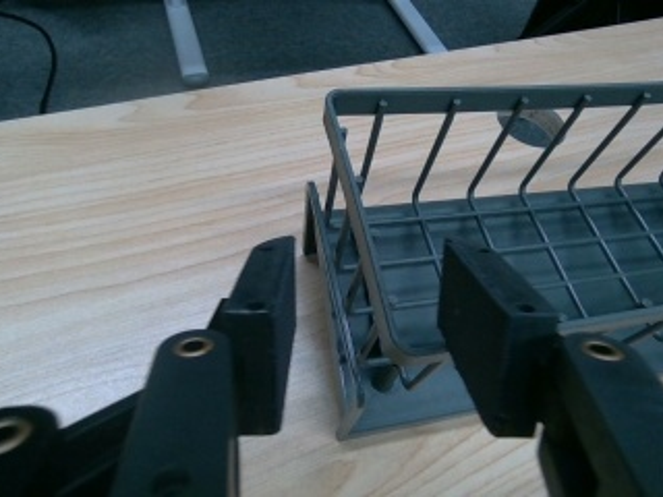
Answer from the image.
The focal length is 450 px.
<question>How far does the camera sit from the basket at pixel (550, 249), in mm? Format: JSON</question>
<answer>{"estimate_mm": 223}</answer>
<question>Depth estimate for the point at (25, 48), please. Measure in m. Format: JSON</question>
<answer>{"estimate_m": 1.198}</answer>
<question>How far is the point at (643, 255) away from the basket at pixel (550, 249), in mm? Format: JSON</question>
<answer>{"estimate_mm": 57}</answer>
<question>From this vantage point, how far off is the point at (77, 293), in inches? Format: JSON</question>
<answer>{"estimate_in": 8.2}</answer>
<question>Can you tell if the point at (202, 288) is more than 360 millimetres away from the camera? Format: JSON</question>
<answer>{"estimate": false}</answer>
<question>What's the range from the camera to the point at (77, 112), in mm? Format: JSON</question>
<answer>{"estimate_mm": 267}</answer>
